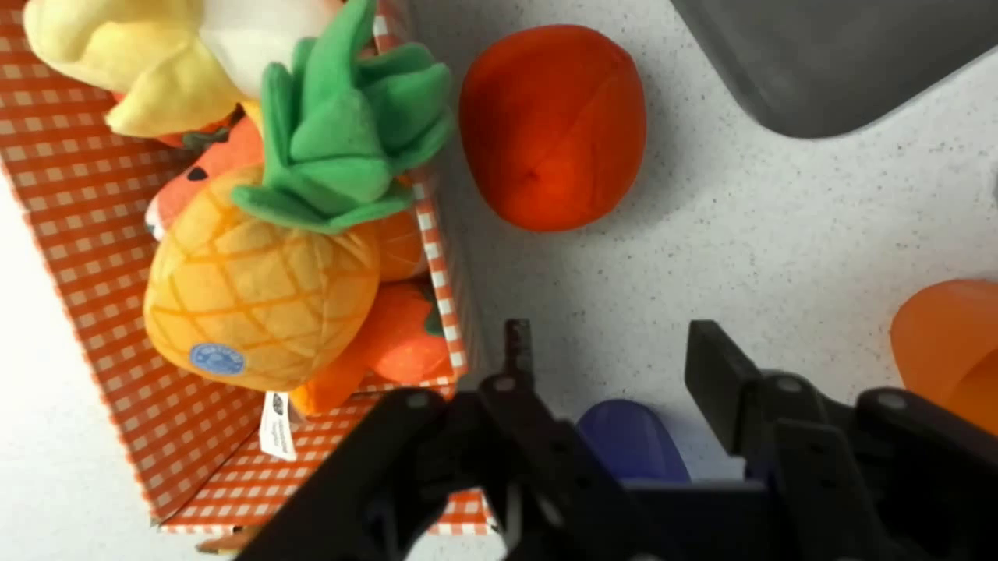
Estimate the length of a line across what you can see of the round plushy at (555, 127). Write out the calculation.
Real span ≈ 7.1 cm
Opposite edges: (461, 136), (645, 120)
Span in pixels = √((645 - 461)² + (136 - 120)²) = 185 px
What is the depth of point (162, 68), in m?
0.198
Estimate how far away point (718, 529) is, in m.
0.087
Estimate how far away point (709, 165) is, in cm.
26.4
